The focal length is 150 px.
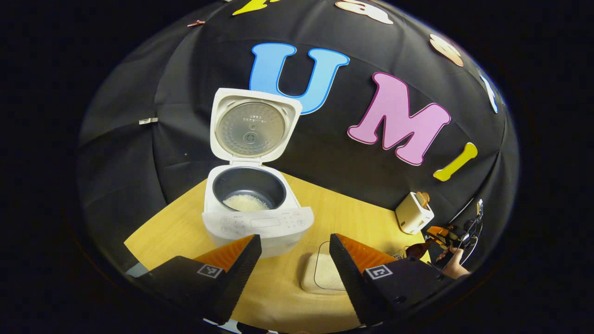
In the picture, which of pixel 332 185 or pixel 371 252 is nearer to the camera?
pixel 371 252

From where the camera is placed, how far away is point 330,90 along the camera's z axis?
404 mm

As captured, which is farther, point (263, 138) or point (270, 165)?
point (270, 165)

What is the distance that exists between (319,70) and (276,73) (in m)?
0.146

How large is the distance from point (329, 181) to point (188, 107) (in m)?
0.812

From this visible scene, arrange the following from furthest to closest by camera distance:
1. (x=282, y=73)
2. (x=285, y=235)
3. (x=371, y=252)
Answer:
(x=282, y=73) > (x=285, y=235) > (x=371, y=252)

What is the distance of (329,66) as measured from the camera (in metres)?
0.345

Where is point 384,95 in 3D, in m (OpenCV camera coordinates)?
(0.283, -0.277, 0.355)

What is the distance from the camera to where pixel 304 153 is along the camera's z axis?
0.611 m

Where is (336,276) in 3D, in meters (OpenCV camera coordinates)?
(0.114, 0.336, 0.311)

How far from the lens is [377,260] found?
3.17 inches

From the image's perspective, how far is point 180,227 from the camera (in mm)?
319

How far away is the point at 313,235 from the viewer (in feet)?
1.521

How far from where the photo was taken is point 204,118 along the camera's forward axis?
1.888ft

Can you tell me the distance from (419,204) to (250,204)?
0.751 metres

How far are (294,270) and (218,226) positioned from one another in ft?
0.870

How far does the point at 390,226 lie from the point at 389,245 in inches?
5.87

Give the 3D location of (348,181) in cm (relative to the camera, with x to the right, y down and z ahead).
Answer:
(23.7, 4.8, 64.2)

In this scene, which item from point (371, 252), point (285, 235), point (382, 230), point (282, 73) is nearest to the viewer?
point (371, 252)

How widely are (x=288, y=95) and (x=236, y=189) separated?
0.408 metres

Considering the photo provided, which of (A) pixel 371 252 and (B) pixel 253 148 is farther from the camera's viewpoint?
(B) pixel 253 148

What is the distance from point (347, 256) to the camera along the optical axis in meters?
0.096

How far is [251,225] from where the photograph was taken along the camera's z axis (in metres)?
0.245
